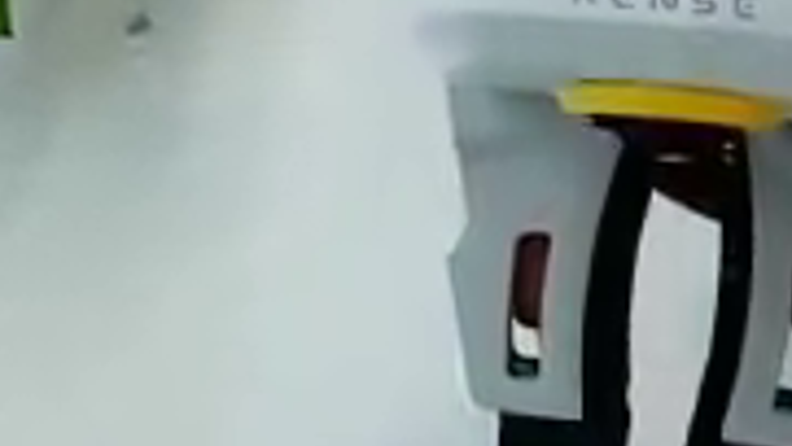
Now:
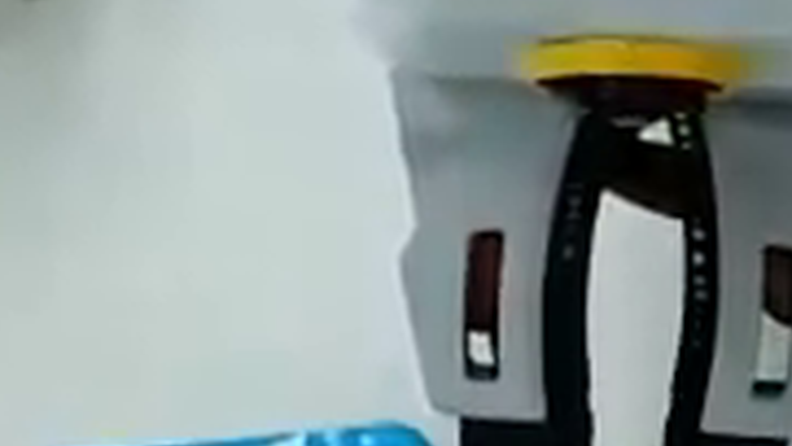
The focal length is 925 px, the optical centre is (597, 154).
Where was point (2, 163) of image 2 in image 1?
[115, 204]
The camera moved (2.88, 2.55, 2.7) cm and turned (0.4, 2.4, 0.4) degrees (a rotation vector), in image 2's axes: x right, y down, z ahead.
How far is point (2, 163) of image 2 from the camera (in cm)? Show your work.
In image 1: (115, 204)
Lens distortion: too large to triangulate
Depth by eye ≈ 38.0 cm
